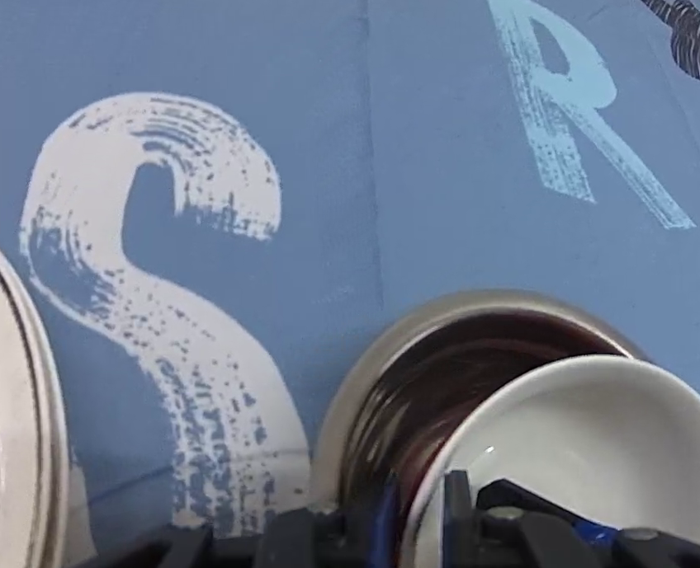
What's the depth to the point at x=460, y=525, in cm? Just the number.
10.5
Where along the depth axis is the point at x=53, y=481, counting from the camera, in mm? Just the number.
139
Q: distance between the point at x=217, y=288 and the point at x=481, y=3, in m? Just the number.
0.287
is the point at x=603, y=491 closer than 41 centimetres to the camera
Yes.
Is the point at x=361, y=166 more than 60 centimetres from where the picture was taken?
No.
